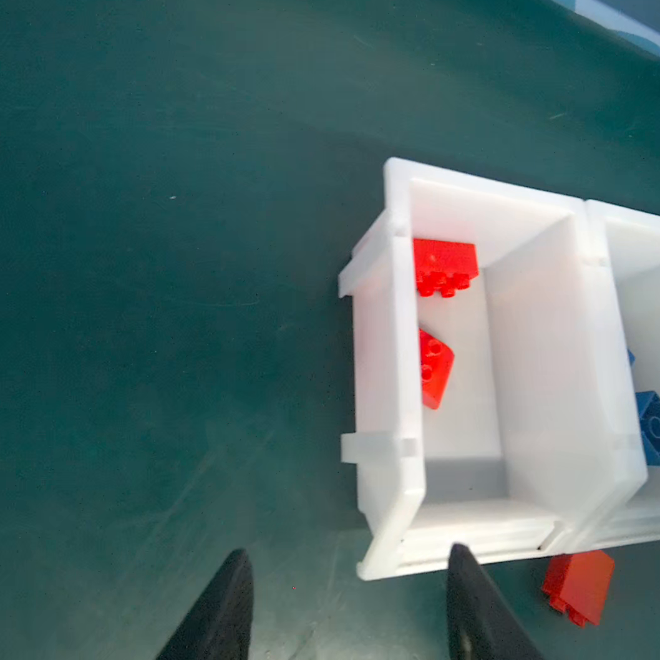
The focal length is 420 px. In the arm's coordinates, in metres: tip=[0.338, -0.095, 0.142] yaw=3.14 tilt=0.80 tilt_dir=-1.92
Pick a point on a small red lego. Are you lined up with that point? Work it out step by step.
Small red lego: pixel (577, 575)
Spot straight below the gripper: (259, 493)
Error right in the image ≈ 0.187 m
Error up in the image ≈ -0.050 m
Image right, in the arm's axes = (cos(yaw), sin(yaw)) = (cos(3.14), sin(3.14)) = (-1.000, 0.002)
Image up, in the arm's axes = (-sin(yaw), cos(yaw)) = (-0.002, -1.000)
Move = error right × image right + error up × image up = 0.187 × (-1.000, 0.002) + (-0.050) × (-0.002, -1.000) = (-0.187, 0.050) m
New position = tip + move = (0.338, -0.095) + (-0.187, 0.050) = (0.151, -0.045) m
Length of the move = √((-0.187)² + 0.050²) = 0.194 m
Lined up (within 0.02 m)? 0.194 ≥ 0.02, so no
